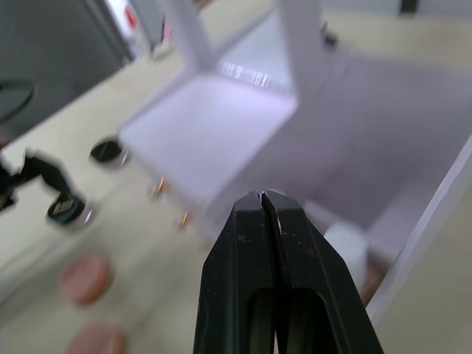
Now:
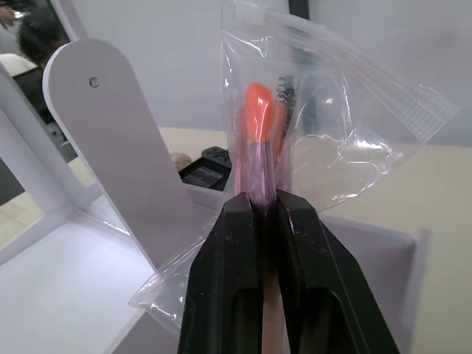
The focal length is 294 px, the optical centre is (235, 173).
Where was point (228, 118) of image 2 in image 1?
out of view
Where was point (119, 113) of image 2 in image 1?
out of view
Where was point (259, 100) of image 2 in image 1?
out of view
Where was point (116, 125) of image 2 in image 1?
out of view
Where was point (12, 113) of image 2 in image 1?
out of view
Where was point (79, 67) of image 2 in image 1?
out of view
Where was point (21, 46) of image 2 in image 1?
out of view
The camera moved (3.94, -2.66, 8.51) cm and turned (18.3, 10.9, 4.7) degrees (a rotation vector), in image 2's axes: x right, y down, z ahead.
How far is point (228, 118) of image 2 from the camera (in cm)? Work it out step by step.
Match in image 1: out of view, so can't triangulate
Estimated depth ≈ 11.9 cm
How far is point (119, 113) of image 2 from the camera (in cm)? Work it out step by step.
Match in image 1: out of view, so can't triangulate
Estimated depth ≈ 11.3 cm
